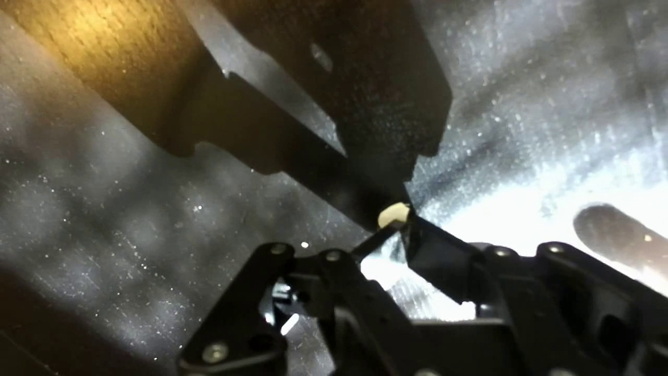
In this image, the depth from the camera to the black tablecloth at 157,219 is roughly 163mm.
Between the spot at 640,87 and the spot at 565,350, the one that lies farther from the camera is the spot at 640,87.
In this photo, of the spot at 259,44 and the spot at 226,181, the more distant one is the spot at 226,181.
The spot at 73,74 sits 137mm from the camera.
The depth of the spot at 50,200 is 159mm.
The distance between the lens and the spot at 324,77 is 138mm.
